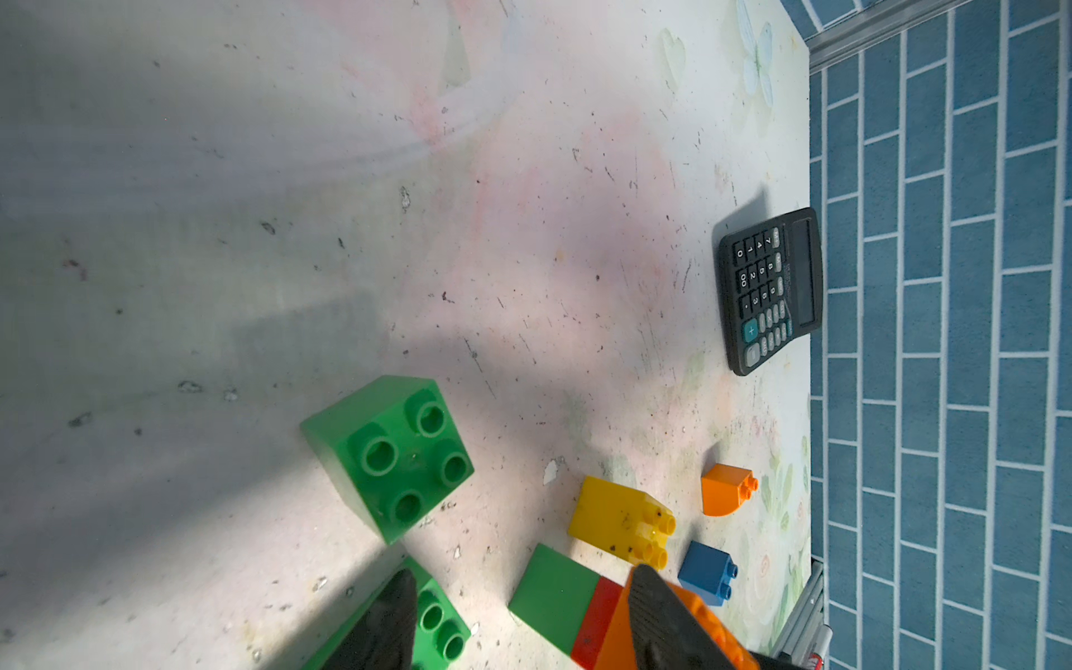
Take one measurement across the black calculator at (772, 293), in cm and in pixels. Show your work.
Real size: about 11.4 cm
Edges: (764, 222), (779, 349)
Size in the image = sqrt((779 - 764)^2 + (349 - 222)^2) = 128 px
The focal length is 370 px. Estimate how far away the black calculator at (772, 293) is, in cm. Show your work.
Distance from the camera = focal length * real size / size in the image = 370 * 11.4 / 128 = 33.0 cm
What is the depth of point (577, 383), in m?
0.207
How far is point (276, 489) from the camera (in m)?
0.116
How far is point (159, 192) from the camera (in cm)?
9.8
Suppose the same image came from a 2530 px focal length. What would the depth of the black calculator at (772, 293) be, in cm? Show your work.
Distance from the camera = focal length * real size / size in the image = 2530 * 11.4 / 128 = 225.3 cm
